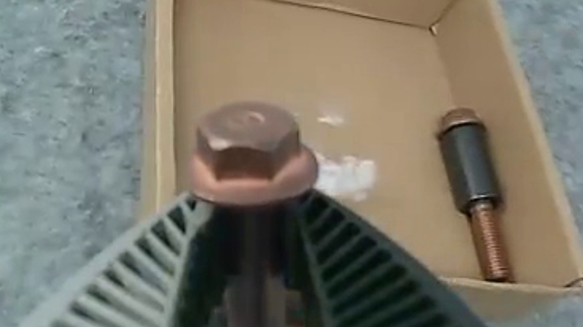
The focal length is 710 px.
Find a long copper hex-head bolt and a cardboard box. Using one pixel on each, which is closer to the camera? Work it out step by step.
Long copper hex-head bolt: pixel (463, 135), depth ≈ 32.5 cm
Cardboard box: pixel (353, 37), depth ≈ 36.5 cm
Comparison: 32.5 < 36.5
Closer: long copper hex-head bolt
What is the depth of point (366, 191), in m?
0.31
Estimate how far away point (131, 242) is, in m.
0.11
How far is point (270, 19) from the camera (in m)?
0.35
